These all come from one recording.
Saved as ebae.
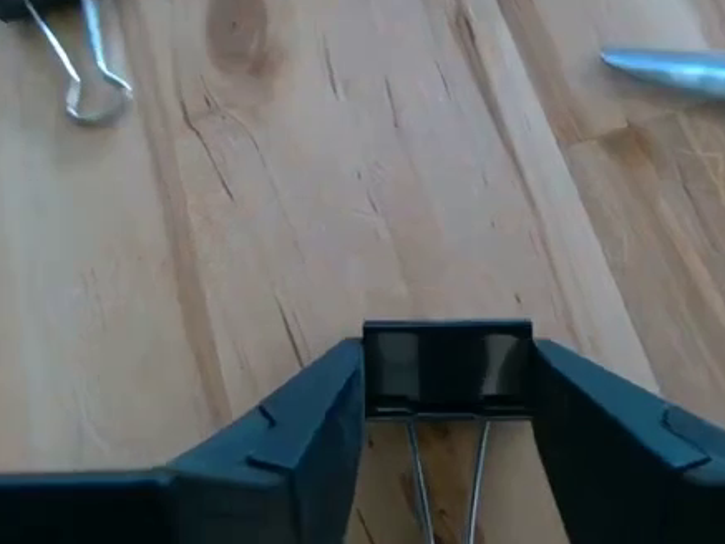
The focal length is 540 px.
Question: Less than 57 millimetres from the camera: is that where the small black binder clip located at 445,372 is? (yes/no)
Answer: no

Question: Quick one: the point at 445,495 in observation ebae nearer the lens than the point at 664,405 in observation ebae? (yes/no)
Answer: no

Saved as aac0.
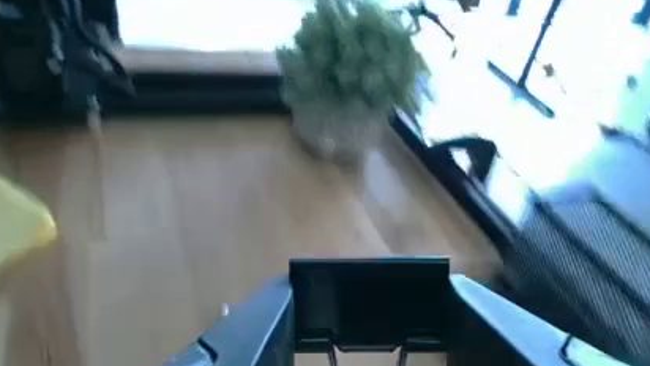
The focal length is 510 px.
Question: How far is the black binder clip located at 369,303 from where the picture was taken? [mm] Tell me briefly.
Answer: Maybe 104 millimetres.

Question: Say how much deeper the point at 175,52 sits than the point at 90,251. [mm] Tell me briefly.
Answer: Around 251 millimetres, I think.

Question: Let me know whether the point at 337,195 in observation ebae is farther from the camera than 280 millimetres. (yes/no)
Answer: no

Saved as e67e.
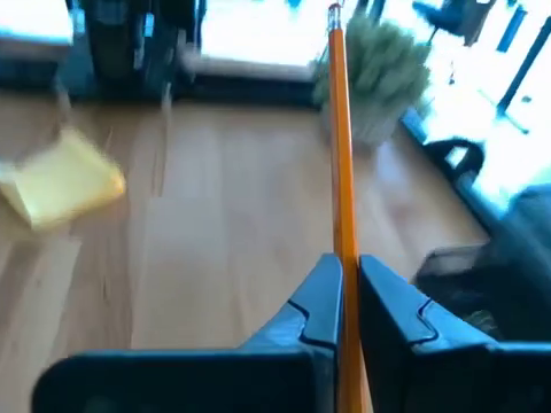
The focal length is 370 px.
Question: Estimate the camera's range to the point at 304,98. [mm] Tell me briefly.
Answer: About 501 millimetres from the camera.

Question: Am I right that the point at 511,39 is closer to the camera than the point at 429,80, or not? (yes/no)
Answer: no

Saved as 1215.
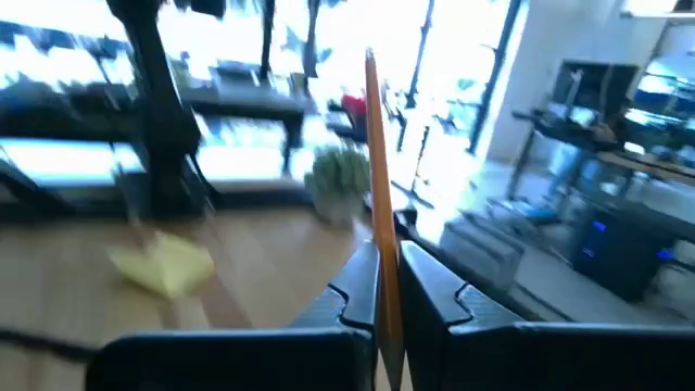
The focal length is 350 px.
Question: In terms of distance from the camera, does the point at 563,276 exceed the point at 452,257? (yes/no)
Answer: yes

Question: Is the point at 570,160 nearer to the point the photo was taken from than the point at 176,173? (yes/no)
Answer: no

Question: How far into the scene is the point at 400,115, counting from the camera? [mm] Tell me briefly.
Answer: Maybe 3016 millimetres.

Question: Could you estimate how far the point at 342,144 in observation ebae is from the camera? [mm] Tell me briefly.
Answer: Around 128 millimetres.

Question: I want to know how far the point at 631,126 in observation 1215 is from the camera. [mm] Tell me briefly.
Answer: Roughly 2851 millimetres.

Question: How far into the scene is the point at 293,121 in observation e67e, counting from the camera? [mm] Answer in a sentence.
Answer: It's about 478 millimetres away.

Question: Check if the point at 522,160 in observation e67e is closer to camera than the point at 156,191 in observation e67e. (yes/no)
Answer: no

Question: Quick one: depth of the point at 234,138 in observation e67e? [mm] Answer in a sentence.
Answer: The depth is 431 millimetres.

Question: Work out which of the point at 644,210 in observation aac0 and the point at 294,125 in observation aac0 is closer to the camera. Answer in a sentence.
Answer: The point at 294,125 in observation aac0 is nearer the lens.

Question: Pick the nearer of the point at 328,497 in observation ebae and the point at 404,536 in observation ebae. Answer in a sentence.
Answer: It looks like the point at 328,497 in observation ebae is nearer.

